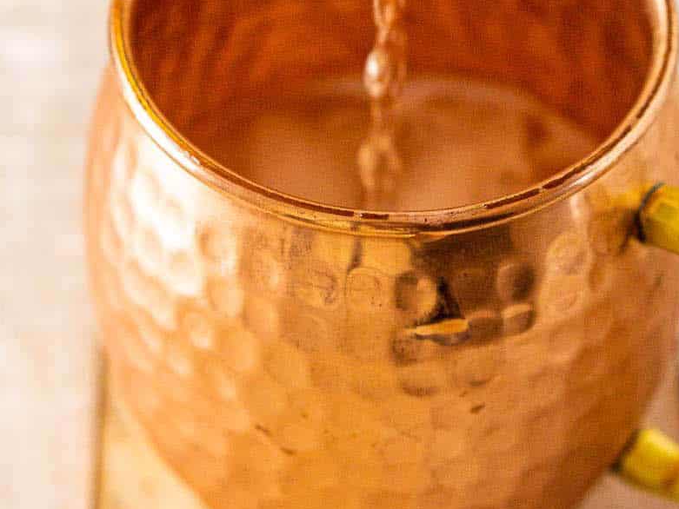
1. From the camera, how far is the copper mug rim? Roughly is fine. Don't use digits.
Thirty-six centimetres.
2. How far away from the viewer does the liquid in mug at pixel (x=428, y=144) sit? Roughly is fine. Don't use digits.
Forty-four centimetres.
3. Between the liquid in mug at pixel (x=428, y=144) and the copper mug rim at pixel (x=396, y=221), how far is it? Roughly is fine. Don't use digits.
Nine centimetres.
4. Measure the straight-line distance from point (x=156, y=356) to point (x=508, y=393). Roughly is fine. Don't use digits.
Five centimetres.
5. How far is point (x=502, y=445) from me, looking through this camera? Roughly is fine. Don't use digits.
Thirty-seven centimetres.
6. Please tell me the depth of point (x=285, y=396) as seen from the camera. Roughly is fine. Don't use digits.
Thirty-seven centimetres.
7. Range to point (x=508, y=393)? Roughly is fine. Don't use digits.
Thirty-seven centimetres.
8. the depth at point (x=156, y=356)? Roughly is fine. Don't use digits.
Thirty-eight centimetres.
